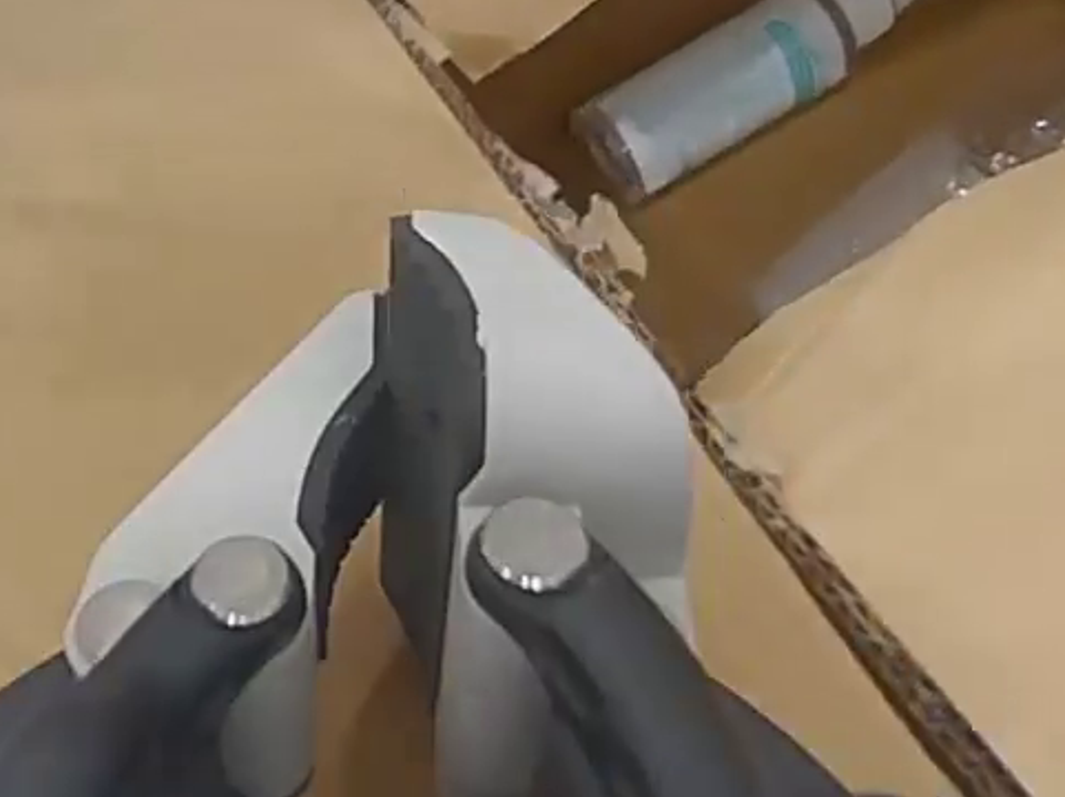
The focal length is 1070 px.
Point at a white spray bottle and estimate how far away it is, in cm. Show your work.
Location: (773, 60)
Opposite edges: (741, 12), (798, 109)
Size in pixels = √((798 − 741)² + (109 − 12)²) = 113 px
Actual size ≈ 4.0 cm
Distance = focal length × actual size ÷ size in pixels = 1070 × 4.0 ÷ 113 = 37.9 cm
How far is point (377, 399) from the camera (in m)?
0.111
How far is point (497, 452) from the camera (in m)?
0.094
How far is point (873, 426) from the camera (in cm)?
16.1
